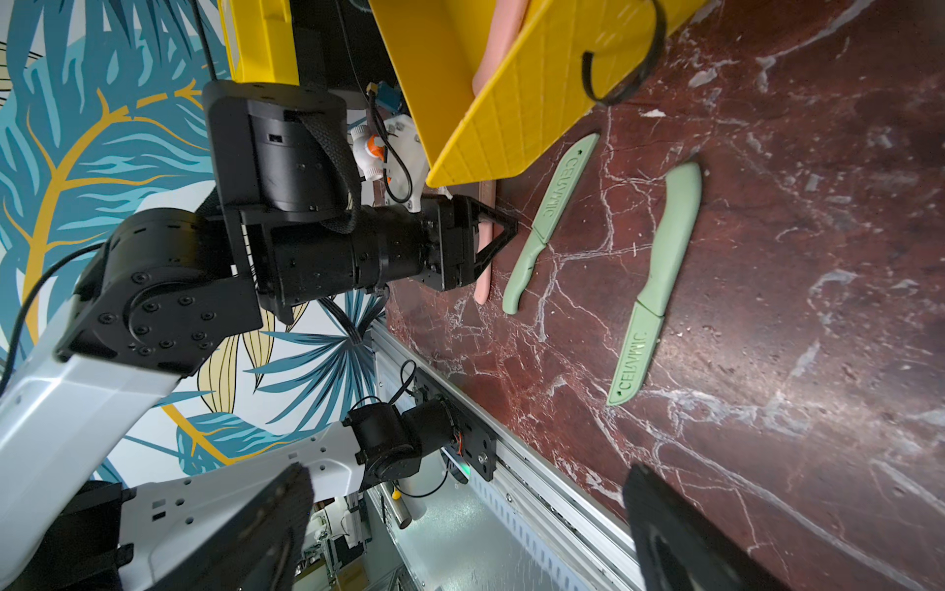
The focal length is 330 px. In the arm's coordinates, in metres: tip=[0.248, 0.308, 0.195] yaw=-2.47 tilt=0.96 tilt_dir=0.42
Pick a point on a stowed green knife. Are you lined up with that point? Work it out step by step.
Stowed green knife: at (572, 165)
Where the gripper would land if it went straight down: (715, 332)
Offset right in the image ≈ -0.105 m
Offset up in the image ≈ 0.095 m
Image right, in the arm's axes = (cos(yaw), sin(yaw)) = (cos(-2.47), sin(-2.47)) = (-0.783, -0.622)
Image up, in the arm's axes = (-sin(yaw), cos(yaw)) = (0.622, -0.783)
Move = offset right * image right + offset up * image up = -0.105 * (-0.783, -0.622) + 0.095 * (0.622, -0.783) = (0.141, -0.009) m
Target = tip + move = (0.248, 0.308) + (0.141, -0.009) = (0.389, 0.299) m
Distance to move = sqrt(0.141^2 + (-0.009)^2) = 0.141 m
Lined up (within 0.02 m)? 0.141 >= 0.02, so no
